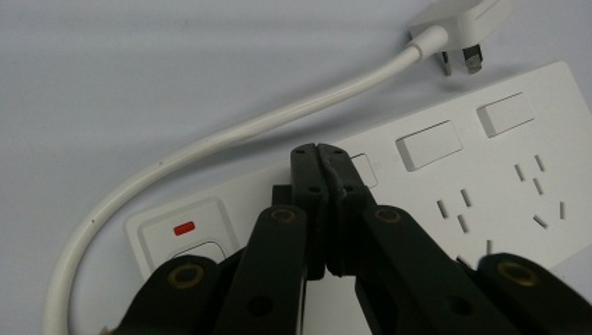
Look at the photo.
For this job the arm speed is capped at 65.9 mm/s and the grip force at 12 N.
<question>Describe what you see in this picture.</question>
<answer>A black gripper with its fingers together is over a white power strip with switches, sockets and a small red part, and a white cable with a plug lies beside it on a pale surface.</answer>
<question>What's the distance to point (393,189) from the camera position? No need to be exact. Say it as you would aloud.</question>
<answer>Twelve centimetres</answer>
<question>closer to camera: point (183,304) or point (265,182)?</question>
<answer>Point (183,304)</answer>
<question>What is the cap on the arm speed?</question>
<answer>The arm speed is capped at 65.9 mm/s.</answer>
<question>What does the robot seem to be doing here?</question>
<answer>It seems to be reaching over a power strip with its gripper closed, perhaps to press a switch or handle the plug.</answer>
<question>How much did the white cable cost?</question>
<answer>I can't tell what the cable cost from a photo.</answer>
